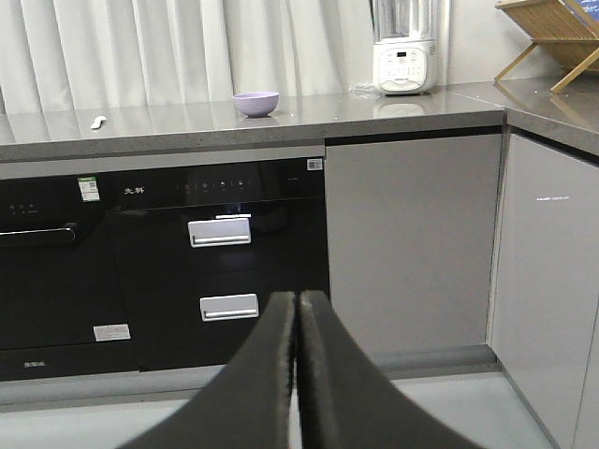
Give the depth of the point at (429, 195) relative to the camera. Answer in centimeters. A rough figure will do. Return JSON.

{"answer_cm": 124}

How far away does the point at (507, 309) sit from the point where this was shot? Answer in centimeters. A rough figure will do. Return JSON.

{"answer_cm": 125}

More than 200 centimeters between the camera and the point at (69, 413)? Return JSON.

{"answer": false}

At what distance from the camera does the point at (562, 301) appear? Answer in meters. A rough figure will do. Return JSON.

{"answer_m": 0.99}

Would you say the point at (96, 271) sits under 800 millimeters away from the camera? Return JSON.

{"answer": false}

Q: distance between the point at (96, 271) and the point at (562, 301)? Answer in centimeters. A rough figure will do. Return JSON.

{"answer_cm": 115}

